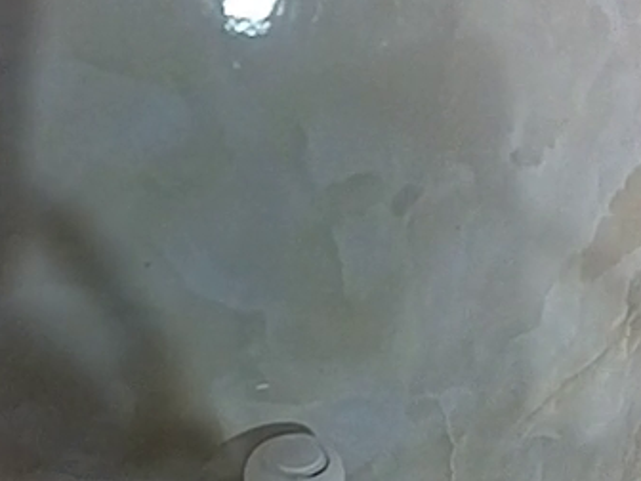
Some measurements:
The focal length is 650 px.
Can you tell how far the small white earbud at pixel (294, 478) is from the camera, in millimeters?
91 millimeters, roughly.
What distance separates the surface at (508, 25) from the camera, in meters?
Around 0.094 meters.
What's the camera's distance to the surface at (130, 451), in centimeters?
That's 9.5 centimeters.
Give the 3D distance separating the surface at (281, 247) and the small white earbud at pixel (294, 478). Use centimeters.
Close to 3.4 centimeters.
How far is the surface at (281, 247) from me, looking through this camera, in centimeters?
I'd estimate 9.3 centimeters.
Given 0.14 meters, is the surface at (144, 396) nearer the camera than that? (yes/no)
Yes
